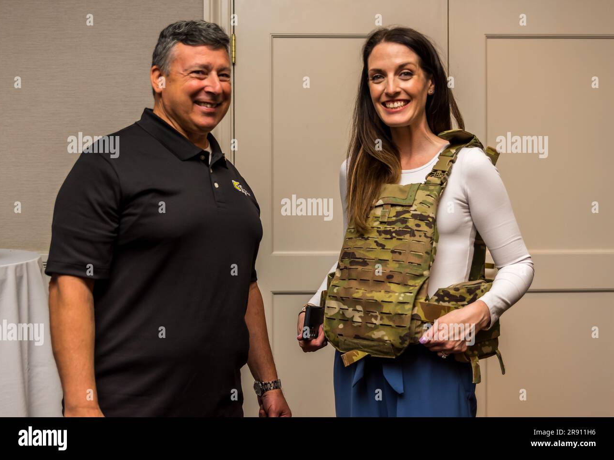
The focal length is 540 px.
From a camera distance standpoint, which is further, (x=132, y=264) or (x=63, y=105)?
(x=63, y=105)

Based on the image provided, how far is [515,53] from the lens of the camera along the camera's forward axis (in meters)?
2.42

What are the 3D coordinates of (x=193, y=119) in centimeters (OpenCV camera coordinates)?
(-25, -24, 119)

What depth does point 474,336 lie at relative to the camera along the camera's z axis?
3.91ft

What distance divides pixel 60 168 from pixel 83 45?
0.55m

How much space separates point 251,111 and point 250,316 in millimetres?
1176

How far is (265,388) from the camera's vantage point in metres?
1.44

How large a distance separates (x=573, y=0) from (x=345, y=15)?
1.03 meters

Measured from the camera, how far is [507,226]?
1242mm

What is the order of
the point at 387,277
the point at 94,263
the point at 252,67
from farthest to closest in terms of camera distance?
the point at 252,67
the point at 387,277
the point at 94,263

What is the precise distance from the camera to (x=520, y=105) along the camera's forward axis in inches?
95.2

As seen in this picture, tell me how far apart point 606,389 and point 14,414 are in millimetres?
2400

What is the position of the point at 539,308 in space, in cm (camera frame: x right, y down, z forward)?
(104, 35, 244)

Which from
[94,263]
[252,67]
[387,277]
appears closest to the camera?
[94,263]

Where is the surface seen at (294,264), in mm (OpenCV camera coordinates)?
(-54, 152, 2387)

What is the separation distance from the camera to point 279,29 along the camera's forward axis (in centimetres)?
237

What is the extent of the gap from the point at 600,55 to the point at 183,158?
2110mm

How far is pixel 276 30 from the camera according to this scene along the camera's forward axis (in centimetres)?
237

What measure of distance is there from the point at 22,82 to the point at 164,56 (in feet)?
4.98

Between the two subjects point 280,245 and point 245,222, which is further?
point 280,245

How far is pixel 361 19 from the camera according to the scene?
2.37 metres

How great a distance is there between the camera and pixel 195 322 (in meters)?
1.15

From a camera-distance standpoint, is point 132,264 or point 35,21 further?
point 35,21
